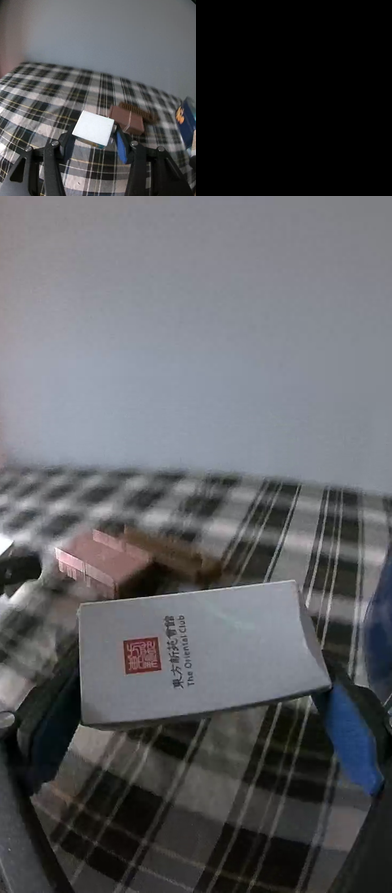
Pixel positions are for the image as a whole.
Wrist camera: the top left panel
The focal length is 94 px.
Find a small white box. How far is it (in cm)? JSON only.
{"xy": [94, 128], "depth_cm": 9.5}
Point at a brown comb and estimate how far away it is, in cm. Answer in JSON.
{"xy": [137, 111], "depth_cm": 19.2}
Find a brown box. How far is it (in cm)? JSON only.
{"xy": [126, 121], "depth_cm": 15.8}
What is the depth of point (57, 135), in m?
0.135
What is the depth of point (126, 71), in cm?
31.7
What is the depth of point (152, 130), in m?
0.177
